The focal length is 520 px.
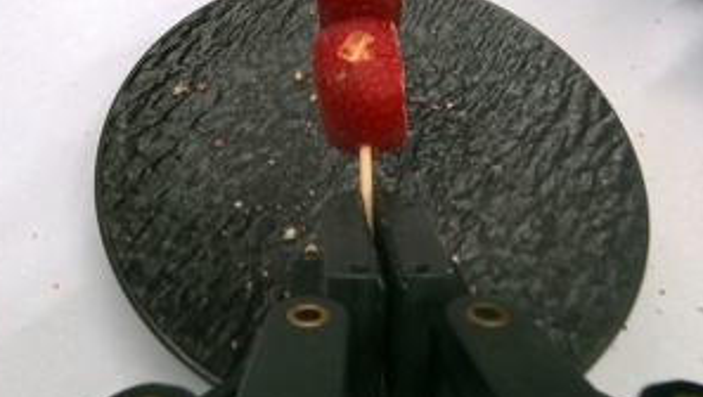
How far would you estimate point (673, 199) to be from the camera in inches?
9.14

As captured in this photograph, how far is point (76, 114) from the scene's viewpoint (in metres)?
0.217

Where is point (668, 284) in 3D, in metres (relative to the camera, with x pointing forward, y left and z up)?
(0.210, -0.124, -0.034)

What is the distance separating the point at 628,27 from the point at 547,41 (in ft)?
0.267

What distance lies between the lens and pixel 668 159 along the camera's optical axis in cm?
24.3

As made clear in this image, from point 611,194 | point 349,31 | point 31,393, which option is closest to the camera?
point 349,31

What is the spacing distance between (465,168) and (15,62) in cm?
20.9

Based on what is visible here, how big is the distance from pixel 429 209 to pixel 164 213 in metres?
0.100

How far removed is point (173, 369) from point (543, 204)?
0.150 metres

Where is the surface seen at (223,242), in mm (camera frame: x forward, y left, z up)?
(182, 46, -16)

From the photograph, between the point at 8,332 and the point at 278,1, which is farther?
the point at 278,1

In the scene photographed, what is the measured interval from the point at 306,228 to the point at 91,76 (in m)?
0.128

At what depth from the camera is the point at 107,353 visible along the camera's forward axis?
169mm

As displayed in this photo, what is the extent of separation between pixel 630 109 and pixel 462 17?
93 millimetres

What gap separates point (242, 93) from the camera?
0.217m

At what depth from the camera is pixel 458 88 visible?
234 millimetres

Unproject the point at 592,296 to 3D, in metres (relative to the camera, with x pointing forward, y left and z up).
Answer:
(0.182, -0.082, -0.034)

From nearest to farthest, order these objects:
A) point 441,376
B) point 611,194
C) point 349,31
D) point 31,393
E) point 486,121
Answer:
1. point 441,376
2. point 349,31
3. point 31,393
4. point 611,194
5. point 486,121

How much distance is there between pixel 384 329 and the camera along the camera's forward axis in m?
0.077

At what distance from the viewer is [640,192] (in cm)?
20.3

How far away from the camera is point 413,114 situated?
22.7 cm

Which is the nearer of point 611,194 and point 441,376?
point 441,376

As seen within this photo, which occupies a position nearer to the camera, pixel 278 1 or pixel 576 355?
pixel 576 355
